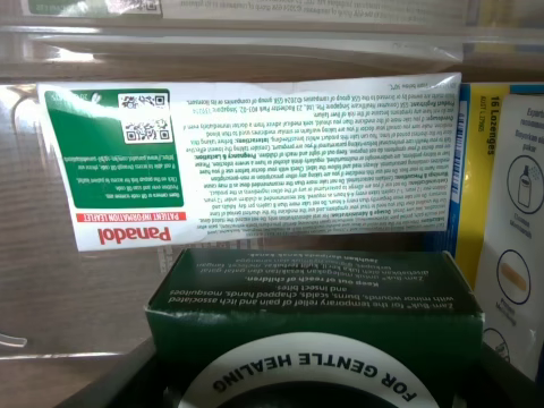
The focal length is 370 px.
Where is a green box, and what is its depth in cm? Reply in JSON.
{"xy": [313, 328], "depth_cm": 6.6}
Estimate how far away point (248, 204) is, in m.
0.114
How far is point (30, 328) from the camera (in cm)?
15.2
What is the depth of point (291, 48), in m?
0.132
